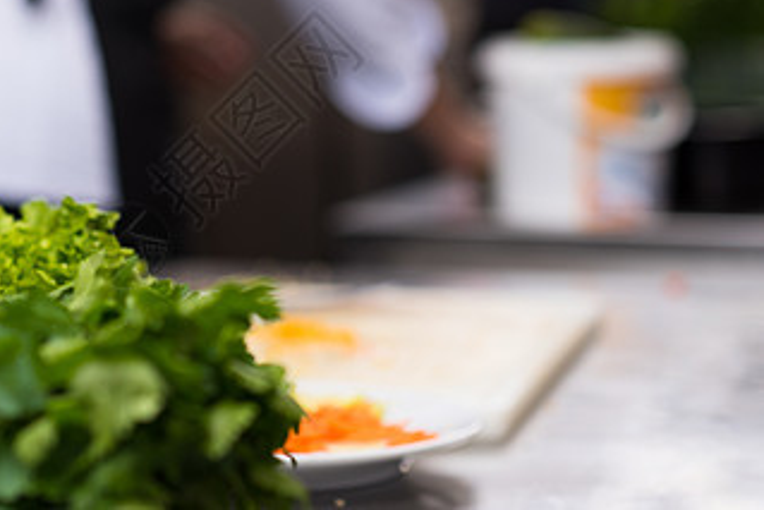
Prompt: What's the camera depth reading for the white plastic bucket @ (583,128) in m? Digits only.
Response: 3.02

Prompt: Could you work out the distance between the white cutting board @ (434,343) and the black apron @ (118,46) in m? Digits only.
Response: 0.55

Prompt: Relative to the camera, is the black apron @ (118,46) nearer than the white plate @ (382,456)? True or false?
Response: false

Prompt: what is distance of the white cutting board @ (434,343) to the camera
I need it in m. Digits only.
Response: 2.24

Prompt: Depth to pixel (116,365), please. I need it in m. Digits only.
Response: 1.34

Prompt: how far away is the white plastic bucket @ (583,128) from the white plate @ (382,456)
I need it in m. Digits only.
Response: 1.39

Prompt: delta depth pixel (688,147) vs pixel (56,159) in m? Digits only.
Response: 0.76

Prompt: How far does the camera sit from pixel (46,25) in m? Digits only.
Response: 2.50

